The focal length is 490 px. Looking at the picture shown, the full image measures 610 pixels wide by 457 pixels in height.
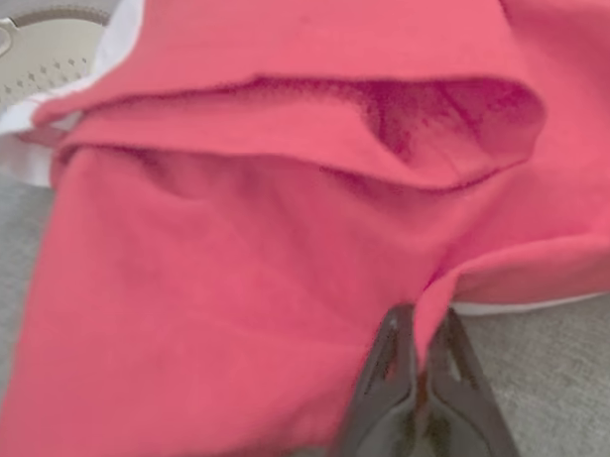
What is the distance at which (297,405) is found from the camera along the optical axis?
0.087m

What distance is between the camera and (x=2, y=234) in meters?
0.137

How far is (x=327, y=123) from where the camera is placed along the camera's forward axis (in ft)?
0.325

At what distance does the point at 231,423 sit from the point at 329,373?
0.019 meters

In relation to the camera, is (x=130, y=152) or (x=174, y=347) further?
(x=130, y=152)

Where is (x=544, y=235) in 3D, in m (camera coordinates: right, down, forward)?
(0.048, 0.001, 0.091)

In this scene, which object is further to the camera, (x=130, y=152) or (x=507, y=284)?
(x=130, y=152)

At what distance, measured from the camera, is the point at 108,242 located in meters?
0.107

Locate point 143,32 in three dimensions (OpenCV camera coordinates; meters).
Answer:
(-0.038, -0.047, 0.133)

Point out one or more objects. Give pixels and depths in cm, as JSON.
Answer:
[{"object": "red garment", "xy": [340, 227], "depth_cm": 9.7}]

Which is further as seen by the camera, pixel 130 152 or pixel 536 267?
pixel 130 152

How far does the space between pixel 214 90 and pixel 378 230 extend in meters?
0.048

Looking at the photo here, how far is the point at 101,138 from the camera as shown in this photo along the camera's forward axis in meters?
0.115

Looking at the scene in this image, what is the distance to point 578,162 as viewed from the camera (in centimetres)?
9.2

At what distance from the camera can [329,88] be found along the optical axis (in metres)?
0.105

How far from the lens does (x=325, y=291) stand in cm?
10.0

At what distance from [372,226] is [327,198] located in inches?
0.41

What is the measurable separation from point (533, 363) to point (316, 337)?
0.045 meters
